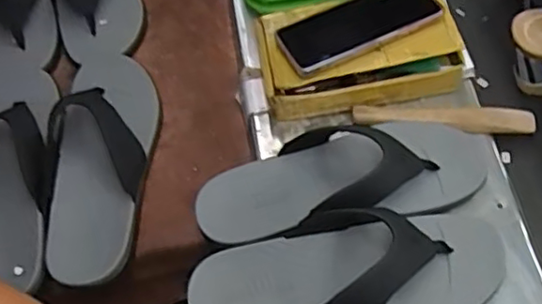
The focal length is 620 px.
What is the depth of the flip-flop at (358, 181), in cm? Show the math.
Edges: (195, 201), (485, 155)
Real span ≈ 27.5 cm
Span in pixels = √((485 - 195)² + (201 - 155)²) = 294 px
Depth = focal length × real span / span in pixels = 620 × 27.5 / 294 = 58.0 cm
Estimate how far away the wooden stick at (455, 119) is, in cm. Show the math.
Edges: (351, 111), (535, 124)
Real span ≈ 19.1 cm
Span in pixels = √((535 - 351)² + (124 - 111)²) = 184 px
Depth = focal length × real span / span in pixels = 620 × 19.1 / 184 = 64.4 cm
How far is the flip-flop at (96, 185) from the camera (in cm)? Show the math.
Edges: (105, 55), (99, 285)
Real span ≈ 24.7 cm
Span in pixels = √((105 - 99)² + (285 - 55)²) = 230 px
Depth = focal length × real span / span in pixels = 620 × 24.7 / 230 = 66.6 cm
